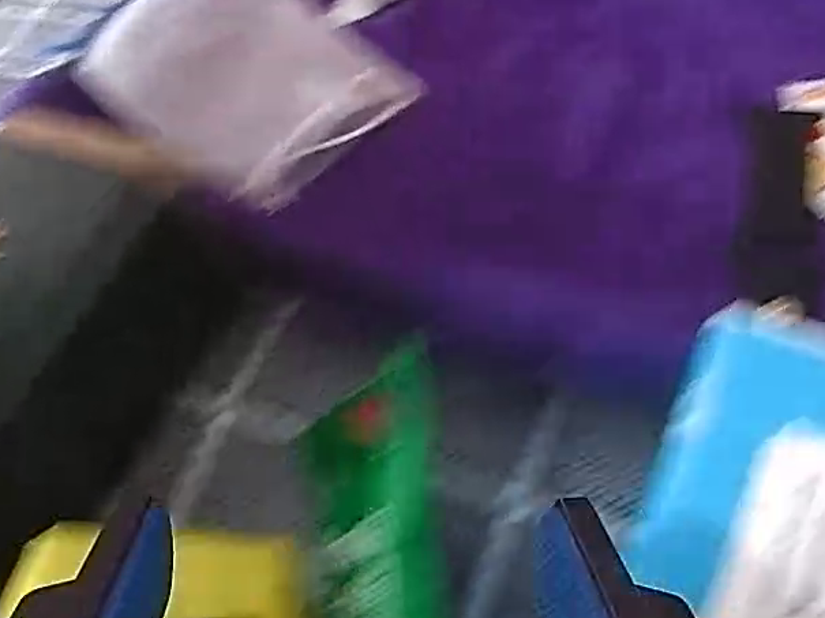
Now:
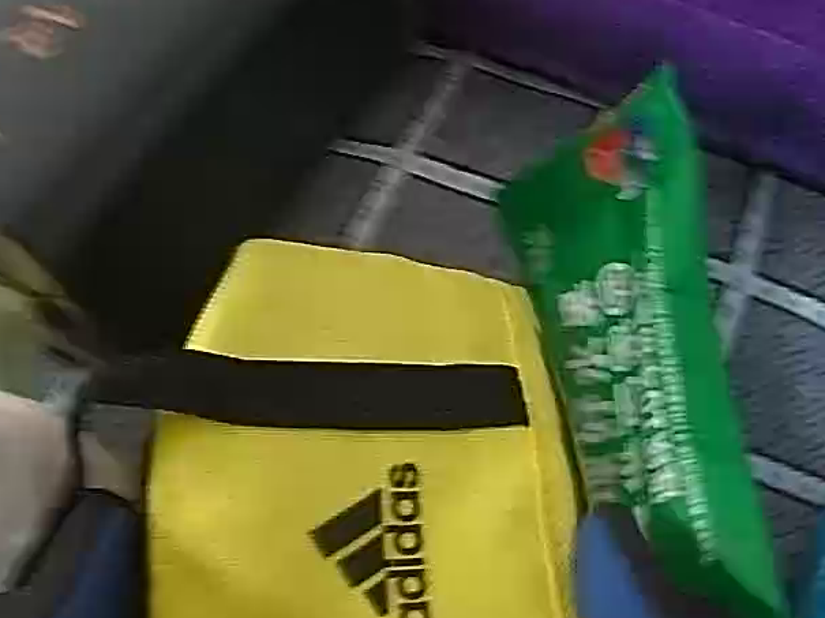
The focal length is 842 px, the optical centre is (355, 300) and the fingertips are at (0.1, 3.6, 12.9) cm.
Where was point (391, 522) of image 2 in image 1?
out of view
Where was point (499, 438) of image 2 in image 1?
out of view
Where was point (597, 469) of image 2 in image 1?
out of view
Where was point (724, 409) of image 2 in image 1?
out of view
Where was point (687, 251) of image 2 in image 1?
[418, 509]
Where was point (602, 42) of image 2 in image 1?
[386, 293]
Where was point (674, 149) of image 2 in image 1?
[411, 419]
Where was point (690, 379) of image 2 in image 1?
out of view
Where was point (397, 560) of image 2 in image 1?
out of view
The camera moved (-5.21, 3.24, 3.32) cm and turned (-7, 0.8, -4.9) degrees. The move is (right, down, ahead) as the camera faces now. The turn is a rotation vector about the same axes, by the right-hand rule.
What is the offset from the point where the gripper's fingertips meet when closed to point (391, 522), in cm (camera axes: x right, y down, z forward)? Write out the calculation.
Match in image 1: out of view, so can't triangulate
Estimated depth ≈ 12.1 cm
Right of the camera = (x - centre x) × depth / focal length = (391 - 355) × 12.1 / 842 = 0.5 cm
Down from the camera = (y - centre y) × depth / focal length = (522 - 300) × 12.1 / 842 = 3.2 cm
Offset = (right, down, depth) - fingertips = (0.5, 3.2, 12.1) - (0.1, 3.6, 12.9) = (0.4, -0.4, -0.8) cm
Between the fingers? yes
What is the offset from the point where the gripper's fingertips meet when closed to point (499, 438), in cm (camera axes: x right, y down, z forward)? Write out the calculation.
Match in image 1: out of view, so can't triangulate
Estimated depth ≈ 12.8 cm
Right of the camera = (x - centre x) × depth / focal length = (499 - 355) × 12.8 / 842 = 2.2 cm
Down from the camera = (y - centre y) × depth / focal length = (438 - 300) × 12.8 / 842 = 2.1 cm
Offset = (right, down, depth) - fingertips = (2.2, 2.1, 12.8) - (0.1, 3.6, 12.9) = (2.1, -1.5, -0.1) cm
Between the fingers? maybe
